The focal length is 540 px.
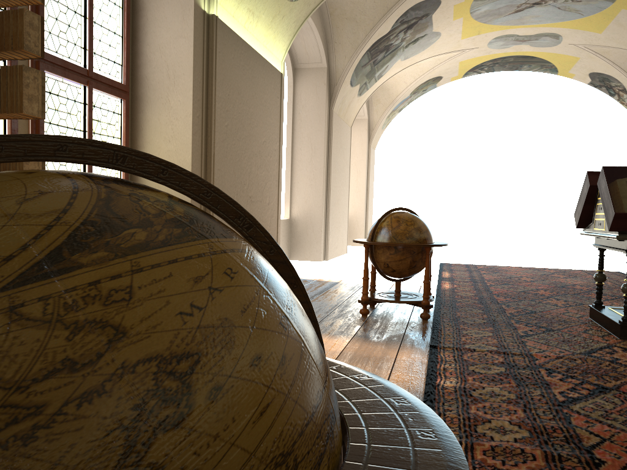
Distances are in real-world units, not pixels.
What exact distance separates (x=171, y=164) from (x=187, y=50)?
6.71 m

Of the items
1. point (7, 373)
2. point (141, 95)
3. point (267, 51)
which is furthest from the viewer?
point (267, 51)

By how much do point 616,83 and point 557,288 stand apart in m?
13.8

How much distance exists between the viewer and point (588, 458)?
298 centimetres

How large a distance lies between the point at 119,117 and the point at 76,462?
23.5 feet

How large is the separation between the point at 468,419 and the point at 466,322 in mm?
3354

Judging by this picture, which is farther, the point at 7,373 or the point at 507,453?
the point at 507,453

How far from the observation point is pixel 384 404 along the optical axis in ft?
3.30

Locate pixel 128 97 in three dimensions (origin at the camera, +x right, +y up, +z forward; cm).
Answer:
(-241, 194, 710)

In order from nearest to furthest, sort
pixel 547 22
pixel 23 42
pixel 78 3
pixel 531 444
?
pixel 23 42 < pixel 531 444 < pixel 78 3 < pixel 547 22

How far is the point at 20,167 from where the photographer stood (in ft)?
9.88

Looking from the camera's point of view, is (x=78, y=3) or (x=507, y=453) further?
(x=78, y=3)

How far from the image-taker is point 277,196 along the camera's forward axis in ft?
34.4

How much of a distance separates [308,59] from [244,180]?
7037mm

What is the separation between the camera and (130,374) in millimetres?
545

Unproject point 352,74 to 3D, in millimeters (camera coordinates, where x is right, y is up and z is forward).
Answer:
(1080, 4766, 15080)

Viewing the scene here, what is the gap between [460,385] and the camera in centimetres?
423

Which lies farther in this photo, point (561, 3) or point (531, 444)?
point (561, 3)

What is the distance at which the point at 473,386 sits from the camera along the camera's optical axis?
422 centimetres

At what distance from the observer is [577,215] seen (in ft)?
24.2

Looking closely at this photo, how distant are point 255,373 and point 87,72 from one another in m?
6.54

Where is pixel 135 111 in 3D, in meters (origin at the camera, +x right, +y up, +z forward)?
(-2.38, 1.80, 7.26)

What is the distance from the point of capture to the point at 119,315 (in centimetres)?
57
